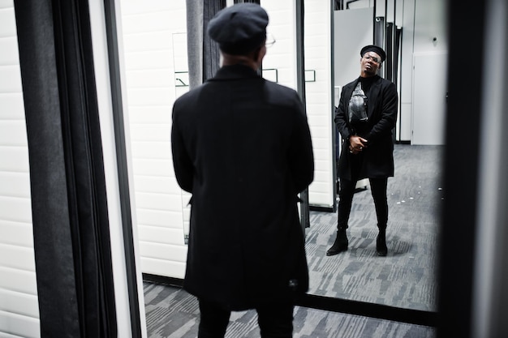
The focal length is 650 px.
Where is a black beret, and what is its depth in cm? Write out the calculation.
Position in the image: (238, 27)
Endpoints: (210, 37), (267, 19)
Apparent span = sqrt((267 - 210)^2 + (37 - 19)^2) = 60 px
Actual span: about 24.0 cm
Distance from the camera = focal length * actual span / apparent span = 650 * 24.0 / 60 = 260.0 cm
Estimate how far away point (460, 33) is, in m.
1.956
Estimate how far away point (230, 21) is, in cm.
259.9
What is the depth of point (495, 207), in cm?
200.6
